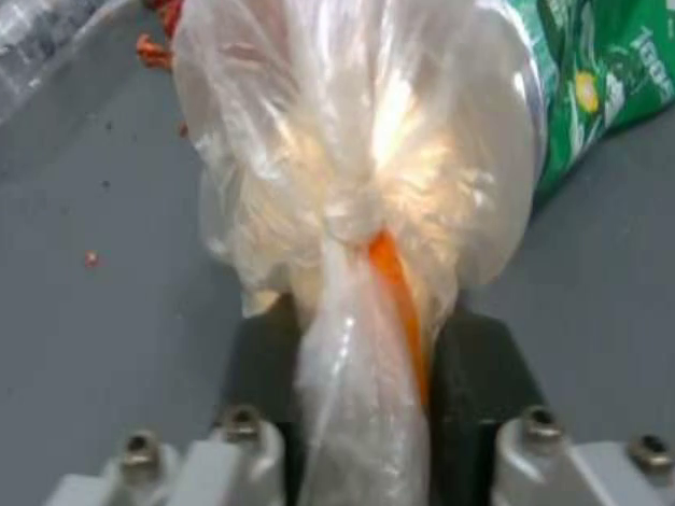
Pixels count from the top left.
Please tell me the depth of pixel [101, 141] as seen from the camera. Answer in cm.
23.6 centimetres
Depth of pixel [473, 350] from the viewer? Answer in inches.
4.1 inches
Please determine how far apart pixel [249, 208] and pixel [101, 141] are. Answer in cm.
15.2 centimetres
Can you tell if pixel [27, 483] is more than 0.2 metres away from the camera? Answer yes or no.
no
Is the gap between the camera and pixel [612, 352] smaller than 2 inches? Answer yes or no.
no
